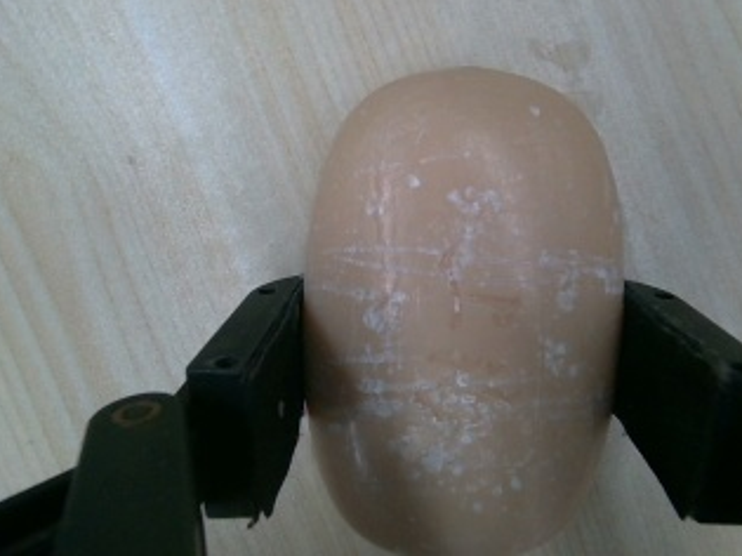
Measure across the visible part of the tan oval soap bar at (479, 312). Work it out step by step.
Actual span ~ 5.1 cm
Edge pixels: (305, 312), (620, 312)
Span in the image = 620 - 305 = 315 px
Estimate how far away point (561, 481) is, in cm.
7.9
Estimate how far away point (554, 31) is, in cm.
10.6
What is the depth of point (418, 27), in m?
0.10
